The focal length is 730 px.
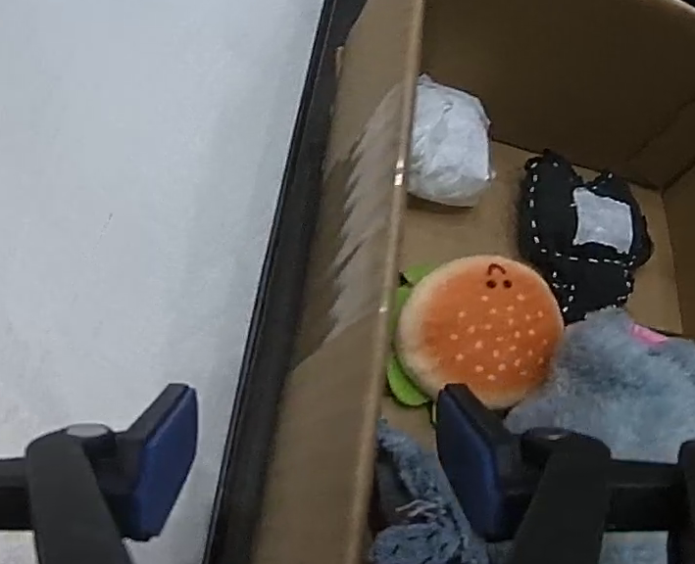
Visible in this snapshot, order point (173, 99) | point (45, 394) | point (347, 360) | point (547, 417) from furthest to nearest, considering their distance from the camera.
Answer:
point (173, 99), point (45, 394), point (547, 417), point (347, 360)

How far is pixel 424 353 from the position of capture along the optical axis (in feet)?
0.70

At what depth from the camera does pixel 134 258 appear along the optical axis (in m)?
0.24

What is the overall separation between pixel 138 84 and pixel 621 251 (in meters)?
0.20

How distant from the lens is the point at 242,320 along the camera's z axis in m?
0.24

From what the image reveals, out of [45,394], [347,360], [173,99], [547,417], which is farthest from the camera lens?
[173,99]

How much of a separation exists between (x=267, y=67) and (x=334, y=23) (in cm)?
3.5

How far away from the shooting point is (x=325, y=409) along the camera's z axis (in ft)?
0.50

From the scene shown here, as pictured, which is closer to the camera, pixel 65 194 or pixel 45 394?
pixel 45 394

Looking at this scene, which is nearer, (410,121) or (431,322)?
(410,121)

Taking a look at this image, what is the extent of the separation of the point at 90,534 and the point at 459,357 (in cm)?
15.0

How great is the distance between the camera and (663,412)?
17.6 centimetres

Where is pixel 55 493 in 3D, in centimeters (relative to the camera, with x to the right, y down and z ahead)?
(-3.5, 2.7, 8.2)

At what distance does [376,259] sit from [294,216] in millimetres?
95

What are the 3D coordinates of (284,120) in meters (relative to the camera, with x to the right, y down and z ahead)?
(-0.024, -0.063, 0.280)

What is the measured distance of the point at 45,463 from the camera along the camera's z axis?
91 millimetres

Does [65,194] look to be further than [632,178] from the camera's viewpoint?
No

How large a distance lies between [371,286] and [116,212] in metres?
0.13

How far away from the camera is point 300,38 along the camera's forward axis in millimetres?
299

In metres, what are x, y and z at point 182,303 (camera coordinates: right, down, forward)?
(-0.055, 0.007, 0.239)

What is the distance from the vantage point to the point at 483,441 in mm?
109

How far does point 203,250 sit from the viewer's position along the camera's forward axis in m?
0.25
